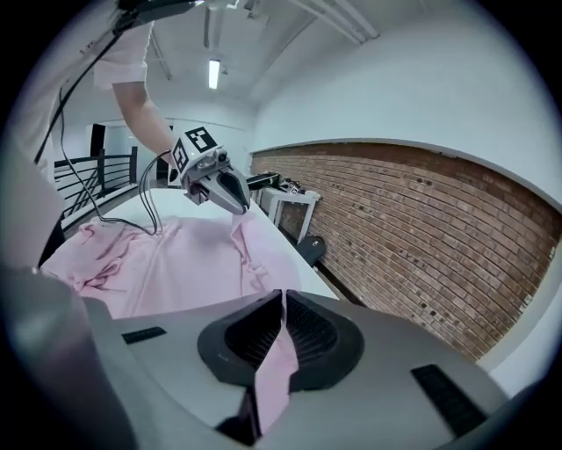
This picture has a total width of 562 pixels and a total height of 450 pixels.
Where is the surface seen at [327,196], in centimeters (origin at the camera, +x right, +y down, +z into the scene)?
(48.3, -33.7, 141.2)

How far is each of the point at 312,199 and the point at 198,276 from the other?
143.6 cm

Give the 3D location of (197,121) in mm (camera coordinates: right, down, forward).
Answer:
(-2555, -3088, 2885)

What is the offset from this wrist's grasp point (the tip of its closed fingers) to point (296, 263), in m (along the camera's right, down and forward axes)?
(0.032, 0.022, 0.162)

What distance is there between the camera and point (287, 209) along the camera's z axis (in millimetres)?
2110

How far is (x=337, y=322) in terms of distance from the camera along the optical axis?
2.37 inches

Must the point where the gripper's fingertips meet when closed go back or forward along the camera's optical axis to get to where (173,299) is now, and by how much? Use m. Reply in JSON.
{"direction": "forward", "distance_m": 0.025}

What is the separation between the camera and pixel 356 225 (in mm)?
1125

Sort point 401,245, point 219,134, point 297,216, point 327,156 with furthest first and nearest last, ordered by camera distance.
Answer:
point 219,134, point 297,216, point 327,156, point 401,245

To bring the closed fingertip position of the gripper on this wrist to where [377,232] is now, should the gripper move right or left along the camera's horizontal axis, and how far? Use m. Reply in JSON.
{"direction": "right", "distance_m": 0.763}

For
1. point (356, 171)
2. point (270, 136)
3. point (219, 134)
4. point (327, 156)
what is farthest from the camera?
point (219, 134)

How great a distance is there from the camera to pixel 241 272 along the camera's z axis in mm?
208

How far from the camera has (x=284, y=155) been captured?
2.251 m

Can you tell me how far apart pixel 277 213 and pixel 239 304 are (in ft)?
7.165

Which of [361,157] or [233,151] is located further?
[233,151]

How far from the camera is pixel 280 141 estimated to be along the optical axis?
2107mm

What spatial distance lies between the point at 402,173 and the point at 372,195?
29.7 centimetres

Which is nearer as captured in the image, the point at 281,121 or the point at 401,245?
the point at 401,245

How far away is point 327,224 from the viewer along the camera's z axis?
4.678 feet

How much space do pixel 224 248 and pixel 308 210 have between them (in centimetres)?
139.9

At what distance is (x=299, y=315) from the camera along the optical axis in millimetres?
87

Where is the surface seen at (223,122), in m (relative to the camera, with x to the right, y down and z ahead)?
(-1.846, -3.172, 3.232)

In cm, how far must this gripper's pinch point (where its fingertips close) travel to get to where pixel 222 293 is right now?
10.8

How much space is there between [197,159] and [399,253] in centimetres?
121.3

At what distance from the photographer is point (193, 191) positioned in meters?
0.245

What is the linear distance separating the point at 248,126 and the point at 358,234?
4518 mm

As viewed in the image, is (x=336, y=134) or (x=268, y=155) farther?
(x=268, y=155)
